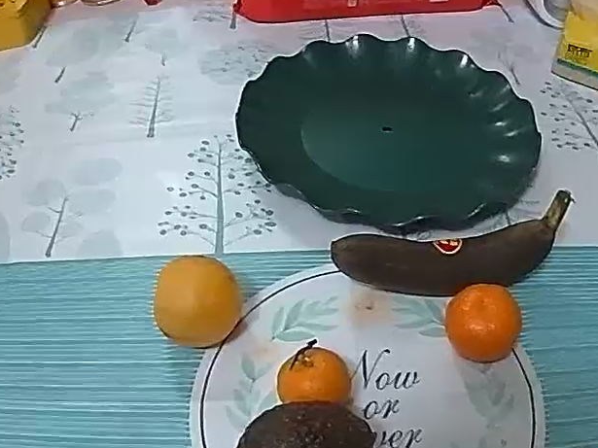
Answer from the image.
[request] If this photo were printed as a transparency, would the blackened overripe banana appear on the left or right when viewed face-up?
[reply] right
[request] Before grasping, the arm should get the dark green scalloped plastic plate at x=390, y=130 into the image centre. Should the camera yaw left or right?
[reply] right
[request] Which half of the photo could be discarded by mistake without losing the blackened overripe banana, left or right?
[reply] left
